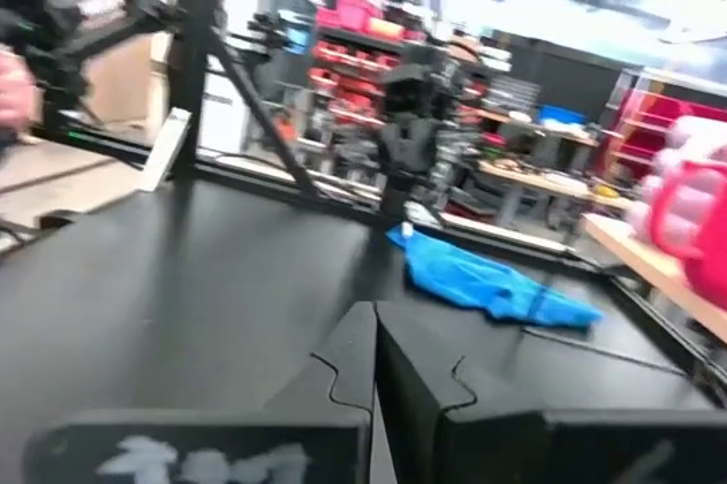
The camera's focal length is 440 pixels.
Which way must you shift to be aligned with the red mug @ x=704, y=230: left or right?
right

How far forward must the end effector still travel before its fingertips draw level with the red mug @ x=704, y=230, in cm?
16.4 cm

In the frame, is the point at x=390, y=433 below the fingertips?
yes

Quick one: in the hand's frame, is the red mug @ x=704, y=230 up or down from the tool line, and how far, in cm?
3.4 cm down

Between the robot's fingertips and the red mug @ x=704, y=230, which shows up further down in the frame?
the robot's fingertips

